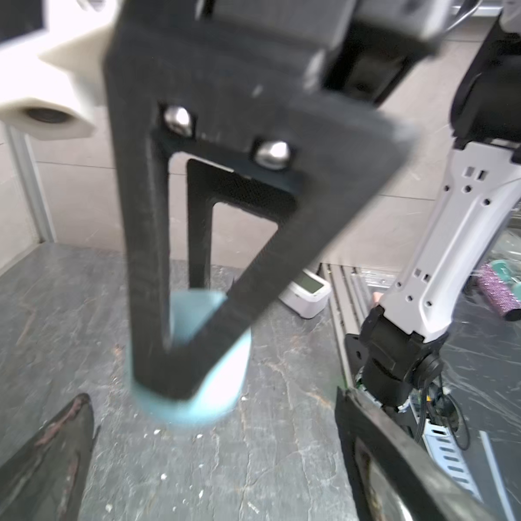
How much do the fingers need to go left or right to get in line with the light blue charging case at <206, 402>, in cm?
0.3cm left.
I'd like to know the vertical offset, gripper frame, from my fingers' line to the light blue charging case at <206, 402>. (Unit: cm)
1.0cm up.
